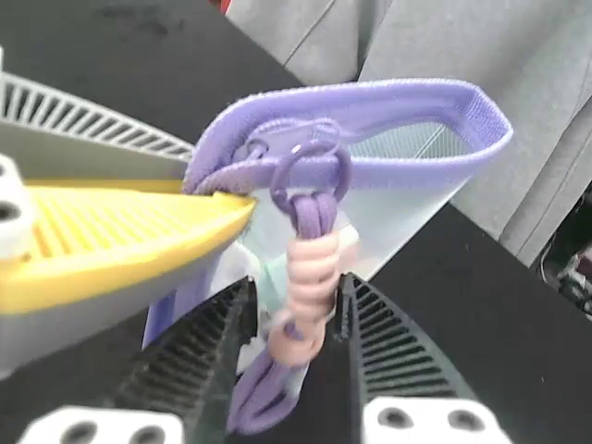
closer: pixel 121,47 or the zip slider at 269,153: The zip slider at 269,153.
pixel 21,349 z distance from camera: 8 cm.
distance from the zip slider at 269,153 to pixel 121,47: 38 cm.
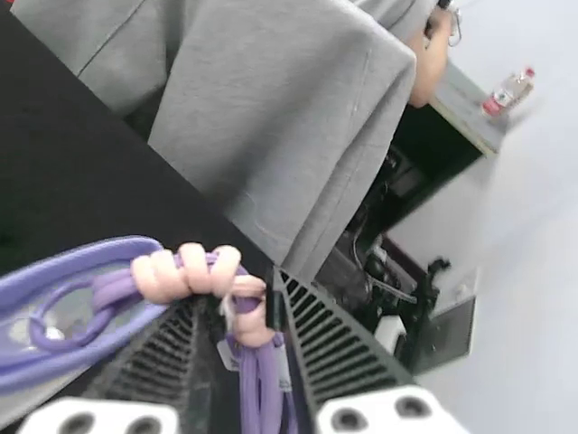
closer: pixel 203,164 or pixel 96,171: Pixel 96,171.
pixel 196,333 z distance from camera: 10 cm.
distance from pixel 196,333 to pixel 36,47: 53 cm.
